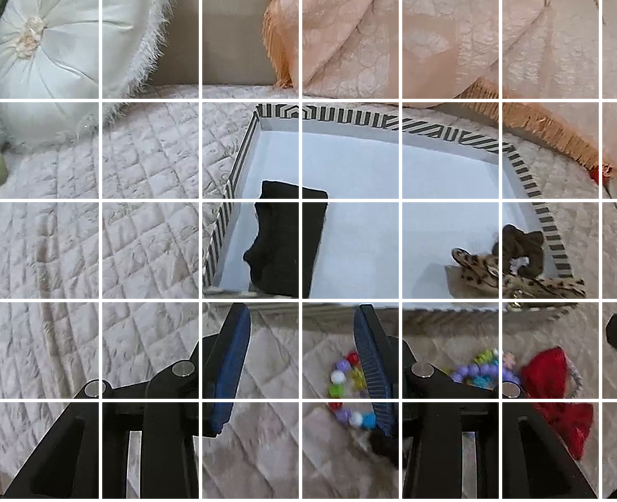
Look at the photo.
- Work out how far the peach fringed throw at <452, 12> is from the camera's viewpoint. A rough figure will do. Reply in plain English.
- Seen from the camera, the peach fringed throw at <452, 12> lies at a depth of 27 cm.
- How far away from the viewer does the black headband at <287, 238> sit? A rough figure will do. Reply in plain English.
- The black headband at <287, 238> has a depth from the camera of 21 cm.
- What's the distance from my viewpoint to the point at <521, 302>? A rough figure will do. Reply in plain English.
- The point at <521, 302> is at a depth of 22 cm.
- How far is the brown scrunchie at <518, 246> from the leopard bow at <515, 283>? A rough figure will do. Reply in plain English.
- In the real scene, the brown scrunchie at <518, 246> and the leopard bow at <515, 283> are separated by 4 cm, point to point.
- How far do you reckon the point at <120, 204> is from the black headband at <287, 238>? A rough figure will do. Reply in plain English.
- From the point at <120, 204> to the black headband at <287, 238> it is 19 cm.
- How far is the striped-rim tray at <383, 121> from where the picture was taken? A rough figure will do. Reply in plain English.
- Measured from the camera, the striped-rim tray at <383, 121> is 31 cm away.
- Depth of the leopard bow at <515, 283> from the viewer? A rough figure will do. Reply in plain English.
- In this image, the depth of the leopard bow at <515, 283> is roughly 22 cm.
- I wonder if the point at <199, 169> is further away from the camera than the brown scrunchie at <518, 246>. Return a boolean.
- True
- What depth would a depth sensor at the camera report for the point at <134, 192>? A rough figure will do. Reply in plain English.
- The z-distance from the camera to the point at <134, 192> is 28 cm.
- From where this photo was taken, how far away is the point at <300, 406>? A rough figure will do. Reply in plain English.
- The z-distance from the camera to the point at <300, 406> is 18 cm.
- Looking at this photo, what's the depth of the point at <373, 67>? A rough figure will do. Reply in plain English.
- The camera is separated from the point at <373, 67> by 36 cm.
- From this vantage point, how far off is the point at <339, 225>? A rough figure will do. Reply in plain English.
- Judging by eye, the point at <339, 225> is 26 cm from the camera.
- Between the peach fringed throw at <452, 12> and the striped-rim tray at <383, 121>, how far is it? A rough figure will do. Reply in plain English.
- The distance from the striped-rim tray at <383, 121> to the peach fringed throw at <452, 12> is 20 cm.
